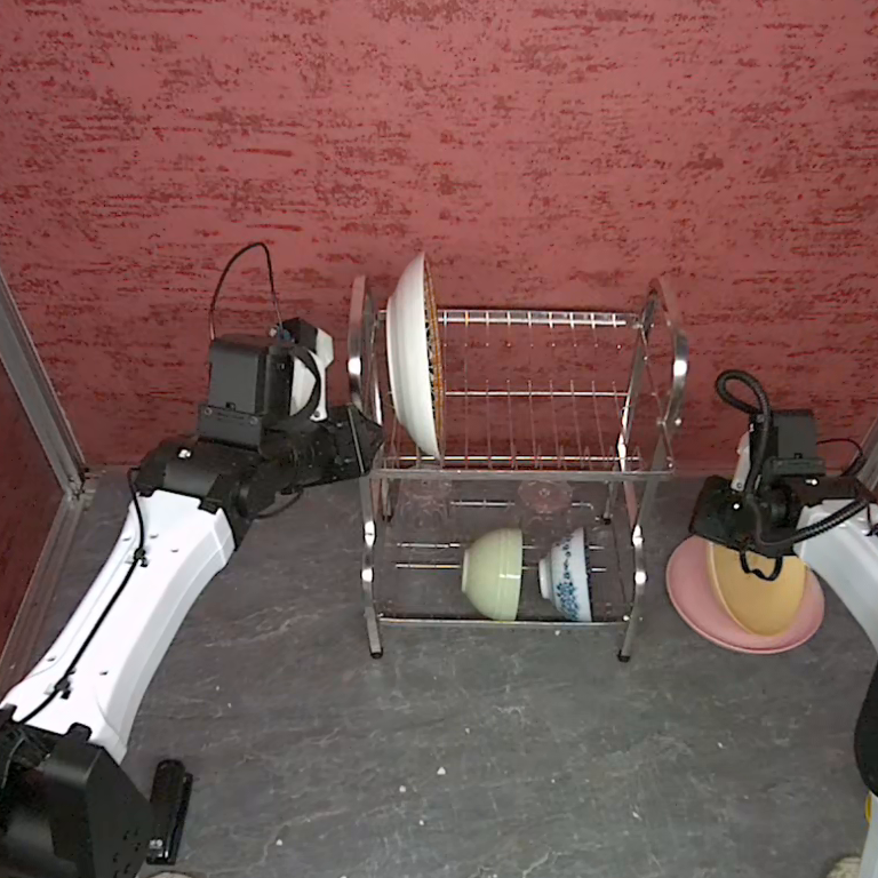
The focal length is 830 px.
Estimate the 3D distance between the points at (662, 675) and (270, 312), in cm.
67.3
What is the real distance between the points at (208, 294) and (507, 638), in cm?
57.0
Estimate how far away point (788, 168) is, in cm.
90.7
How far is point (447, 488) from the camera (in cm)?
103.6
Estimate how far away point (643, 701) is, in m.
1.003
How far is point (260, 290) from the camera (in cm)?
102.5
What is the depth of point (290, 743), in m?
0.962
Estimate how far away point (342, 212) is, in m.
0.943
